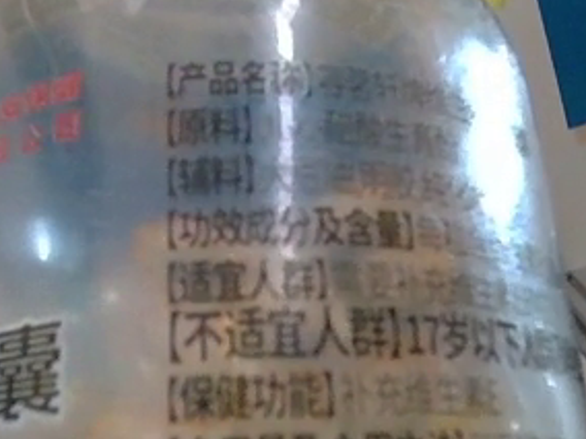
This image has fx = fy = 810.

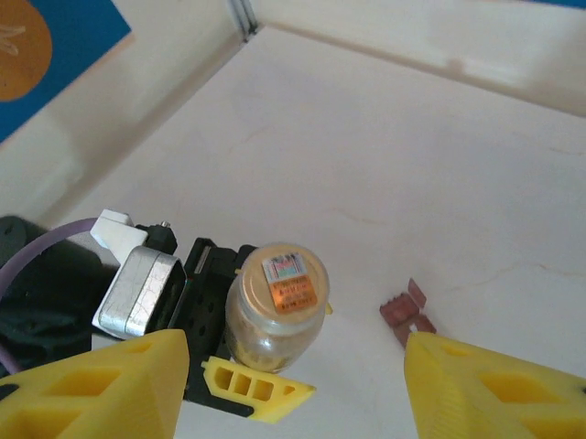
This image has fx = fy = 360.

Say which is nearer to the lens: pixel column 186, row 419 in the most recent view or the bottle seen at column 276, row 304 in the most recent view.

The nearer one is the bottle seen at column 276, row 304 in the most recent view.

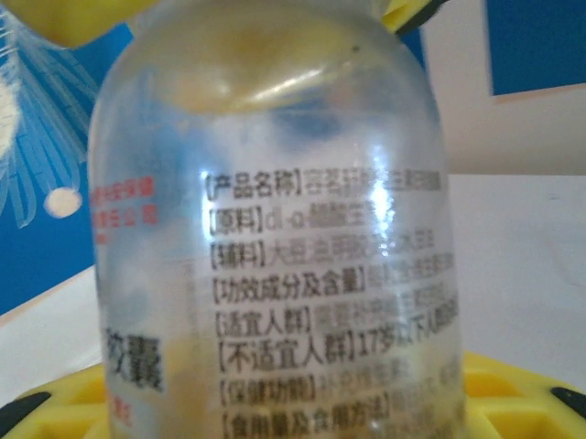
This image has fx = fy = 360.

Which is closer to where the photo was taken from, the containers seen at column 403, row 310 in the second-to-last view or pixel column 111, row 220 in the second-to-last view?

Pixel column 111, row 220 in the second-to-last view is closer.

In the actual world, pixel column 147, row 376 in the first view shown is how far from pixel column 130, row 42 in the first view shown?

They're about 2.2 cm apart.

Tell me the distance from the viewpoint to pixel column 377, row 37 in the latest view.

6.3 cm from the camera.

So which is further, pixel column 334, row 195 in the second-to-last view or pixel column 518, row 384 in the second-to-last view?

Pixel column 334, row 195 in the second-to-last view is the farther one.

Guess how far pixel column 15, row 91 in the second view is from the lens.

The depth is 56.0 cm.

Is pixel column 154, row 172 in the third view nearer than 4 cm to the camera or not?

No

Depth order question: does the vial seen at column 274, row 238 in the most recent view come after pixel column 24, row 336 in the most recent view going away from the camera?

No

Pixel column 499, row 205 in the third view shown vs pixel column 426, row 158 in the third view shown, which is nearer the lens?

Pretty sure it's pixel column 426, row 158 in the third view shown.

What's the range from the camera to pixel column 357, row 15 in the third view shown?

Somewhere near 6.4 cm.

